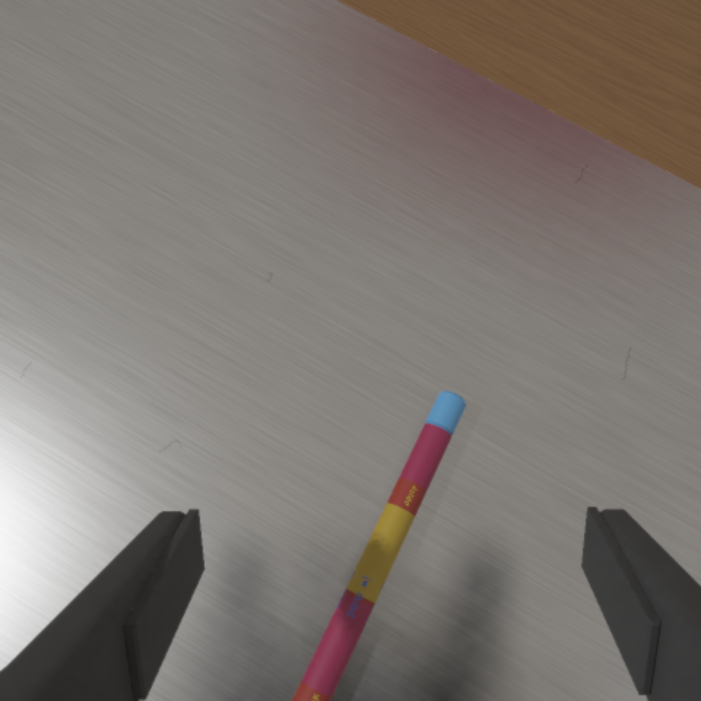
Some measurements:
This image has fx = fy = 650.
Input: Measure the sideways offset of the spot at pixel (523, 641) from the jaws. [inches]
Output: Just about 1.4 inches right.
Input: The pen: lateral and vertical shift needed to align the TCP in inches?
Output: That's 0.2 inches left and 1.0 inches down.
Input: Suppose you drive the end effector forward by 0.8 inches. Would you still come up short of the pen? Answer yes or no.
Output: Yes.
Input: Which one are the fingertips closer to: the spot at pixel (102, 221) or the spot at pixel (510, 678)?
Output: The spot at pixel (510, 678) is closer.
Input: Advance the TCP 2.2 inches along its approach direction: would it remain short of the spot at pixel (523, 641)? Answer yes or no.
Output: No.
